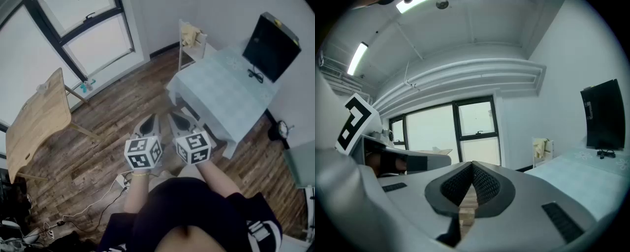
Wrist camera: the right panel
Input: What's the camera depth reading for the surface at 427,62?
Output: 0.80 m
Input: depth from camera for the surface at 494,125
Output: 1.61 m
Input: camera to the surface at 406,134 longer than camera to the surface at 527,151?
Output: Yes
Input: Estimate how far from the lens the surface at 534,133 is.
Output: 1.28 m
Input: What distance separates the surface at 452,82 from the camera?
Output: 1.33 m
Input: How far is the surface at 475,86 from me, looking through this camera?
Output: 1.42 m
